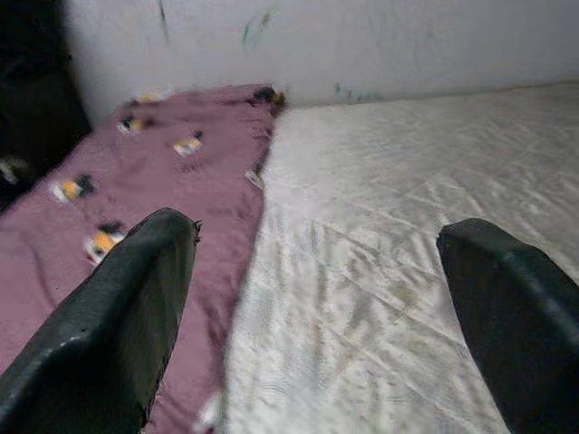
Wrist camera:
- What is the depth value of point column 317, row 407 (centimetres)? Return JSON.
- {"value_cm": 43.4}
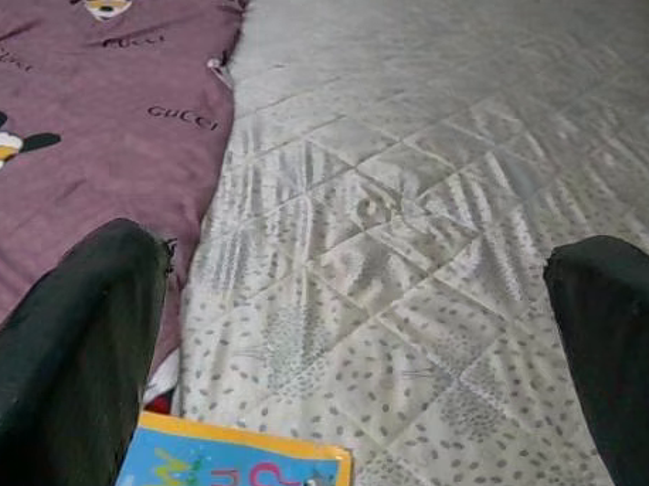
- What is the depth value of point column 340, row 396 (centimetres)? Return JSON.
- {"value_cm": 49.8}
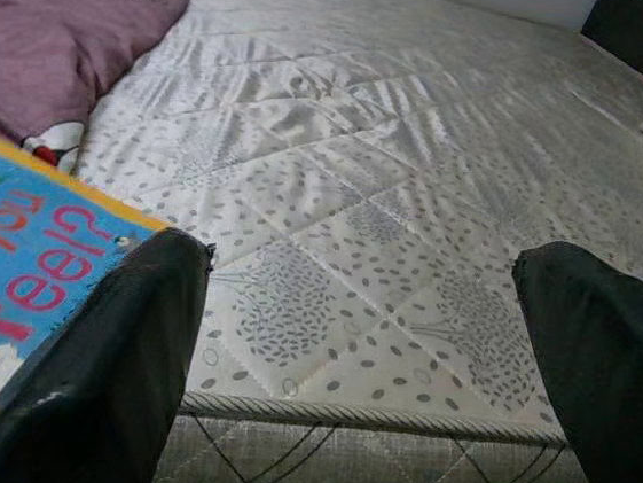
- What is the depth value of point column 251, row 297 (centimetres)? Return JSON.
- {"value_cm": 30.8}
